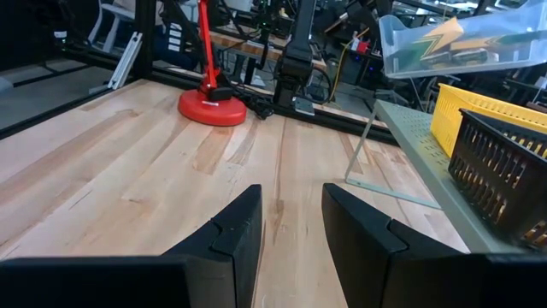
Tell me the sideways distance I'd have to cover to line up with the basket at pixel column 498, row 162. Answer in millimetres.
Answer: 130 mm to the right.
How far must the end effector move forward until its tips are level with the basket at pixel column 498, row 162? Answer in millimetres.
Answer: Approximately 62 mm.
